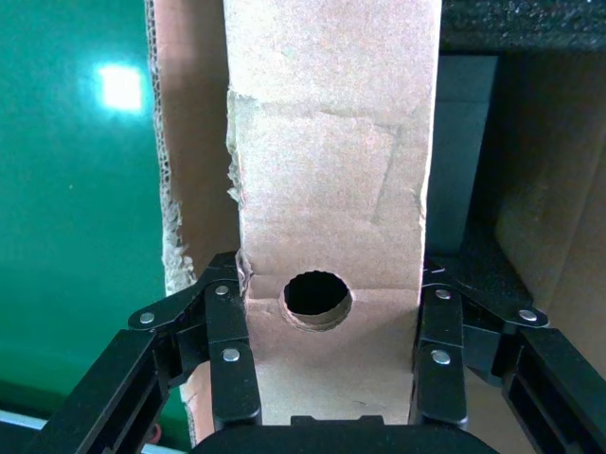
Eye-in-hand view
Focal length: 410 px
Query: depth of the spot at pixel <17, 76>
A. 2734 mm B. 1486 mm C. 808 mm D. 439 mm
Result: D.
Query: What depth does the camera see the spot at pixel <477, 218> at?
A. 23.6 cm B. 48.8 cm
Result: B.
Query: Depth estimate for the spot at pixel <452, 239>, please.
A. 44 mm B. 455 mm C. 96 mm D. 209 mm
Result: B.
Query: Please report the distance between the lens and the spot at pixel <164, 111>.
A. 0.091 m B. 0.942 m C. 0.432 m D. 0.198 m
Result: D.
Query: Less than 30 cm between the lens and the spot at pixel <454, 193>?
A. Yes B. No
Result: B.
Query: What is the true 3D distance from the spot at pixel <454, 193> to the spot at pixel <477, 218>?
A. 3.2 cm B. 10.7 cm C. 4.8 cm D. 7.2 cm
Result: D.
